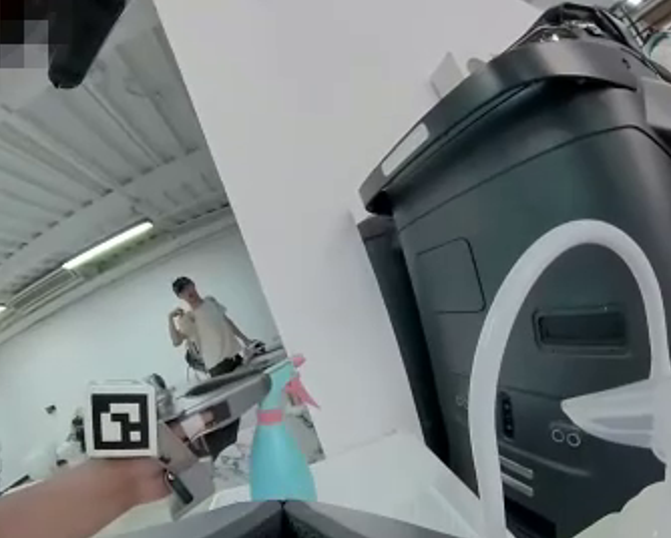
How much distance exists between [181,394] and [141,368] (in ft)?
13.84

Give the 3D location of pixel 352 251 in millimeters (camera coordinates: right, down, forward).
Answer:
(37, -37, 675)

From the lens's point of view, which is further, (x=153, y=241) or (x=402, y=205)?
(x=153, y=241)

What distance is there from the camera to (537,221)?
1.180 feet

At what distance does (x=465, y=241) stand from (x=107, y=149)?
277.8 cm

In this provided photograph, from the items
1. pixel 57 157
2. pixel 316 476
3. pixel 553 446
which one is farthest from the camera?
pixel 57 157

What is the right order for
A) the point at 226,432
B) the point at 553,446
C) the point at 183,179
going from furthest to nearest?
1. the point at 183,179
2. the point at 553,446
3. the point at 226,432

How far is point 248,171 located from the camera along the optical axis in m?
0.67

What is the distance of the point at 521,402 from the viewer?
0.43 metres

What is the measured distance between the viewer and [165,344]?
141.99 inches

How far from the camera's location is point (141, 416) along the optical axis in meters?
0.20

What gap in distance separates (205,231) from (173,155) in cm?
138.3

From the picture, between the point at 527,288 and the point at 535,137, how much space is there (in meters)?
0.28

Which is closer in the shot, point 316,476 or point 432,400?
point 316,476

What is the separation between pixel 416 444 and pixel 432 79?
2.08 metres

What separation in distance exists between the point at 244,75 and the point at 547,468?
39.86 inches

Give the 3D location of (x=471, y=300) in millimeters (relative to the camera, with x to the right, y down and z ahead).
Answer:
(228, 46, 500)

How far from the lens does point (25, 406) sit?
2.88 metres

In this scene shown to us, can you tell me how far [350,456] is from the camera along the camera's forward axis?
1.927 feet

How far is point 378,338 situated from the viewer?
0.66 metres

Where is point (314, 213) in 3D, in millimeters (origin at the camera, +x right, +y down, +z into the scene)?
(-44, -121, 674)

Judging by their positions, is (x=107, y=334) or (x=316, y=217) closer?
(x=316, y=217)

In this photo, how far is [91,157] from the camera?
6.737ft
